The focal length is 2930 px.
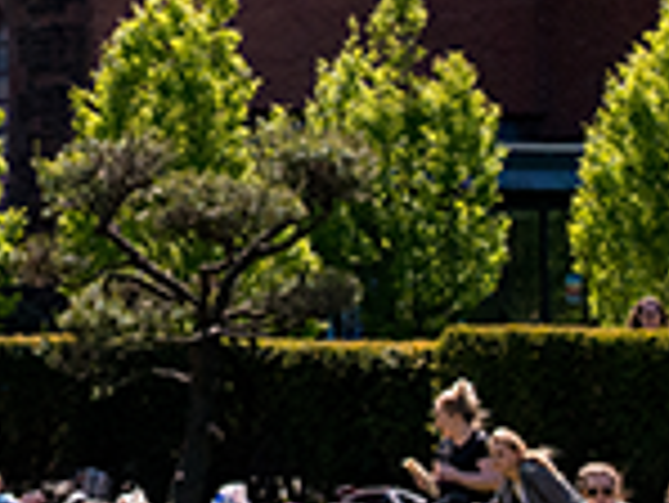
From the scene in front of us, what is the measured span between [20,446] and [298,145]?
289cm

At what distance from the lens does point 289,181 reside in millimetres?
18770

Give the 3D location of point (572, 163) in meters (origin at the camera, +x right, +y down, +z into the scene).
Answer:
(2.90, -1.08, 37.13)

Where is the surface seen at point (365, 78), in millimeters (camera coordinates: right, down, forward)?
(323, -1872, 32127)

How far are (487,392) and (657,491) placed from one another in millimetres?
1326

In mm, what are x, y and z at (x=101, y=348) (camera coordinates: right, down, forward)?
(-1466, 610, 18497)

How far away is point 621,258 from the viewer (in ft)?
80.3

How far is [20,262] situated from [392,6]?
15182 millimetres

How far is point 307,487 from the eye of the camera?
18.8 metres

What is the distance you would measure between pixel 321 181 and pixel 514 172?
17571 millimetres

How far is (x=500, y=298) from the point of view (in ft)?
122

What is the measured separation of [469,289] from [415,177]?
1.16m

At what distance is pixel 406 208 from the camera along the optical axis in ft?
90.2

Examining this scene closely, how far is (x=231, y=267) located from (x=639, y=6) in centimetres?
2340

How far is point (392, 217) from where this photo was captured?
89.9 ft

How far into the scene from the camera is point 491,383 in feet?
56.6

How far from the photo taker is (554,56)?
42432 millimetres

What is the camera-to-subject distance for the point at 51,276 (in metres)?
19.1
